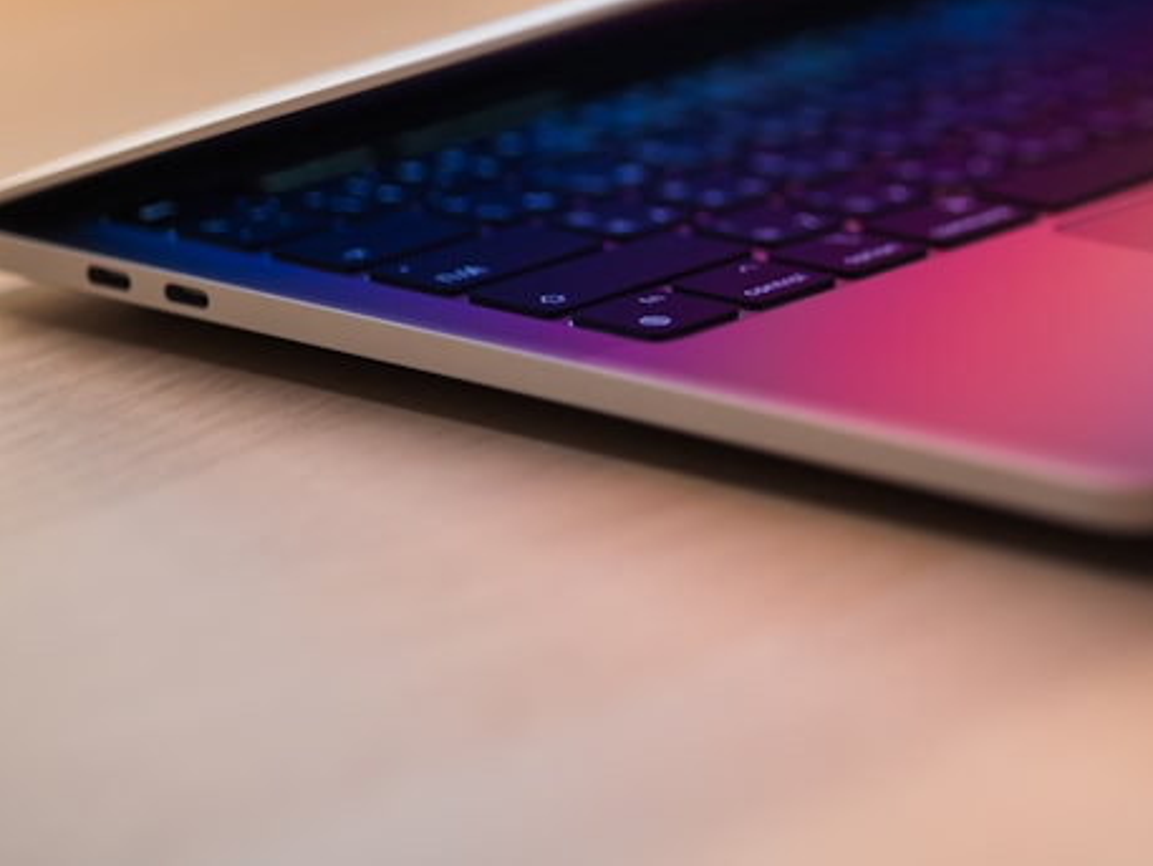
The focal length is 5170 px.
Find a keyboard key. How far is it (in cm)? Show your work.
Pixel: (606, 273)
Opposite edges: (478, 304), (743, 248)
Size in pixels = √((743 − 478)² + (304 − 248)²) = 271 px
Physical size ≈ 4.0 cm
Distance from the camera = focal length × physical size ÷ size in pixels = 5170 × 4.0 ÷ 271 = 76.3 cm
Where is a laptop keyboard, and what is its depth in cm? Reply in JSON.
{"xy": [927, 119], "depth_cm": 83.4}
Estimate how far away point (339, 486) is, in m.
0.728
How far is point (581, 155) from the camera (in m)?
0.813
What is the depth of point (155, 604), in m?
0.697
